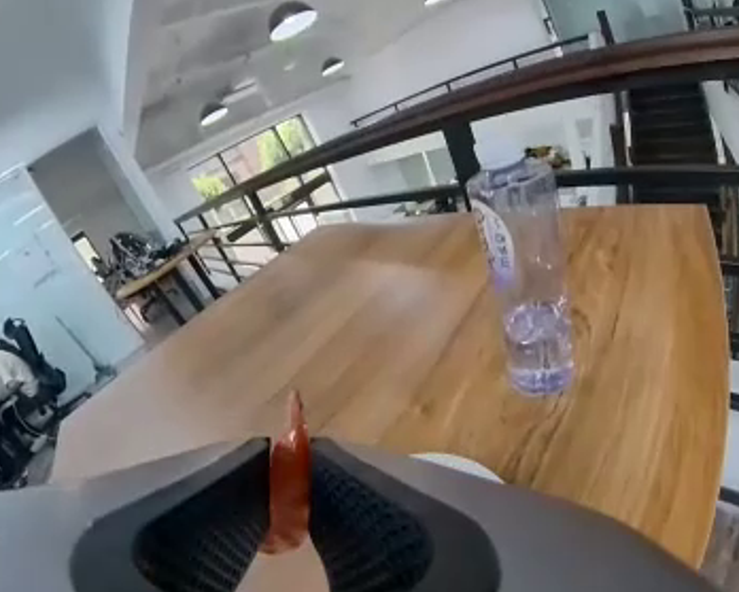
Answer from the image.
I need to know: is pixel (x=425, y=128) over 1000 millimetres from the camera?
no

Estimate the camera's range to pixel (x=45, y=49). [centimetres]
Roughly 158.4 centimetres from the viewpoint.

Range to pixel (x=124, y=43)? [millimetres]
It's 1271 millimetres away.

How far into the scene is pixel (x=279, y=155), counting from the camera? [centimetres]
Approximately 706.4 centimetres.

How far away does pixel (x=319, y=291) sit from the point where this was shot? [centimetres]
64.6 centimetres.

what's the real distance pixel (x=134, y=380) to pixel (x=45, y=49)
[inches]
Approximately 147.2 inches.

